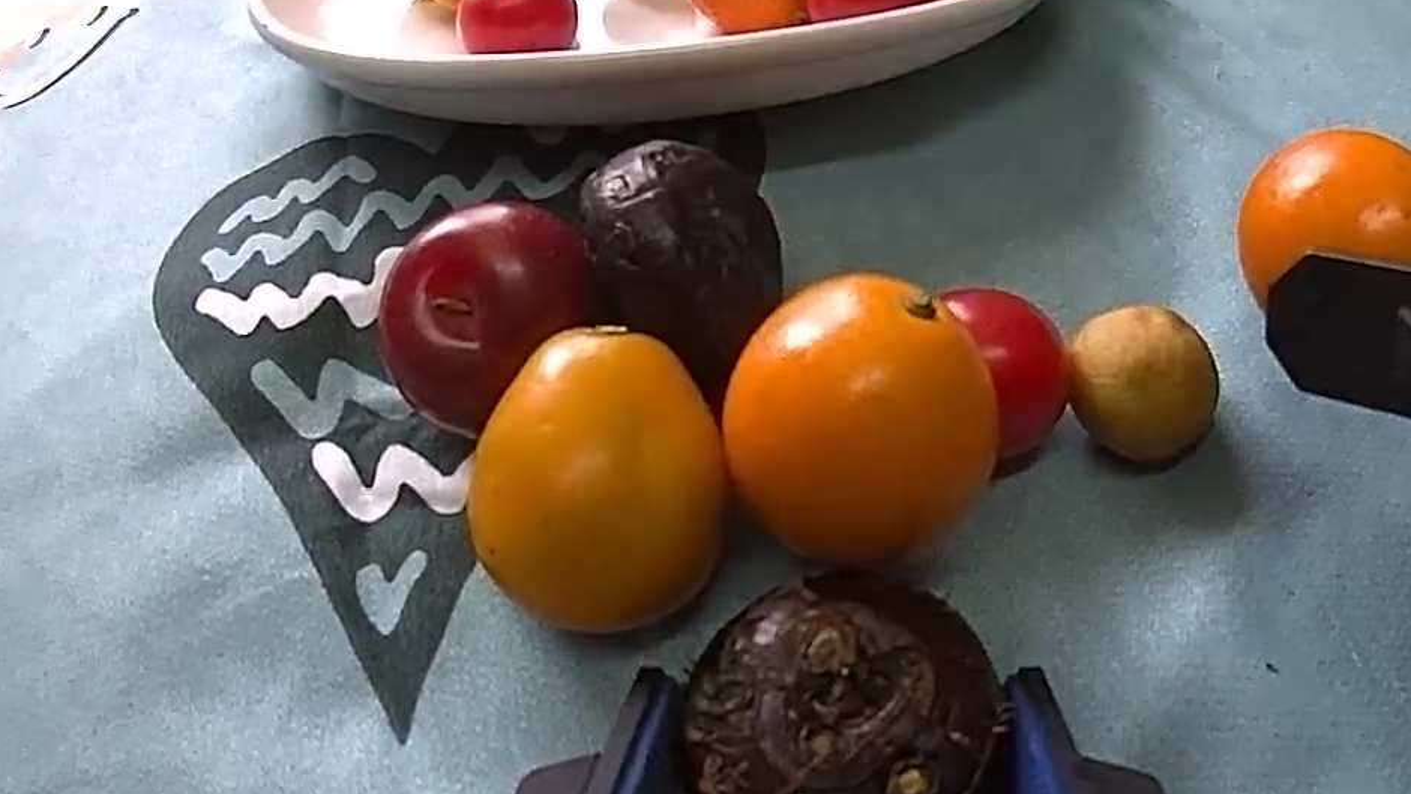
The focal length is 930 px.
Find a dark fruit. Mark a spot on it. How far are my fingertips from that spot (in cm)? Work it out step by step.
Where the fingertips would meet: pixel (834, 694), depth ≈ 13.1 cm
Dark fruit: pixel (848, 704), depth ≈ 10.2 cm
Ahead = object depth - fingertip depth = 10.2 - 13.1 = -2.9 cm
Right of the fingertips ≈ 0.2 cm
Down from the fingertips ≈ -0.6 cm
Distance = √(ahead² + right² + down²) = √((-2.9)² + 0.2² + (-0.6)²) = 3.0 cm
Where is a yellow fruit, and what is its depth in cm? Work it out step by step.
Pixel: (598, 481)
Edges: (581, 631), (619, 329)
Span in the image = √((619 - 581)² + (631 - 329)²) = 304 px
Actual span ≈ 4.0 cm
Depth = focal length × actual span / span in the image = 930 × 4.0 / 304 = 12.2 cm
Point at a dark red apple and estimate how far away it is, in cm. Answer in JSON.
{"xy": [499, 276], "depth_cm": 13.1}
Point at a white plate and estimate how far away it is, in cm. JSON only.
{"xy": [330, 6], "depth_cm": 21.8}
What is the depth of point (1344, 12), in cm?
25.4
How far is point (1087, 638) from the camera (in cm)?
13.3
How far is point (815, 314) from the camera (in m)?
0.12
